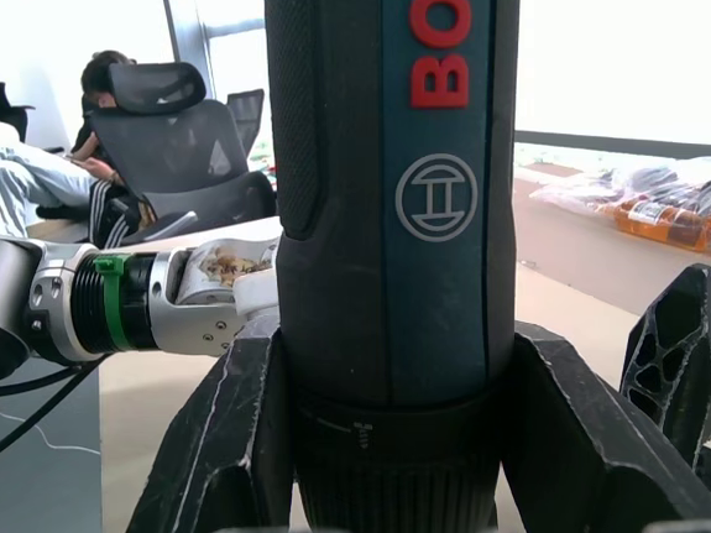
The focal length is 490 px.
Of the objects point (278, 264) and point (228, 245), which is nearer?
point (278, 264)

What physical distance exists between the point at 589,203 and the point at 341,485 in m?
0.618

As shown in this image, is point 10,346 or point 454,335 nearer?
point 454,335

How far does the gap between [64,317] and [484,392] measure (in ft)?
0.796

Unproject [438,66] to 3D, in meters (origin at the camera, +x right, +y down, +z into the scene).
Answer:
(0.010, -0.025, 0.060)

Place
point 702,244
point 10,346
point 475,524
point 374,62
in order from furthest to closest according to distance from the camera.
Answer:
point 702,244, point 10,346, point 475,524, point 374,62

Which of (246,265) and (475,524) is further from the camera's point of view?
(246,265)

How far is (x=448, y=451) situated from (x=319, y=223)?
0.039 metres

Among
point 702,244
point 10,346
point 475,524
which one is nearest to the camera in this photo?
point 475,524

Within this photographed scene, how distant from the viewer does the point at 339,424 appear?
7.2 cm

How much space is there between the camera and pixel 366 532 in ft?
0.259

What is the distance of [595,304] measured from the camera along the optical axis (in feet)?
1.325

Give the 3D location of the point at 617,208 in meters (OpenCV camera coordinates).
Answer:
(0.308, -0.069, 0.569)

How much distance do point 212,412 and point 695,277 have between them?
11.9 centimetres

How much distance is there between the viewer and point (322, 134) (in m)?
0.062

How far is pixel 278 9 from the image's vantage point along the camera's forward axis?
2.46 inches

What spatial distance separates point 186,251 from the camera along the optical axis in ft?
0.893

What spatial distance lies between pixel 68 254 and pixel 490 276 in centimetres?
26.0

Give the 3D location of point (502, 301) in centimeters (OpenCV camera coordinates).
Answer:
(2.1, 0.5, 7.0)

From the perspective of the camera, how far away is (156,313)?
0.253 m

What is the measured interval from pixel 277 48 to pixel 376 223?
0.027 metres

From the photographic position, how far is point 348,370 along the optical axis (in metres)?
0.069

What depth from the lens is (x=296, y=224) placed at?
68 mm
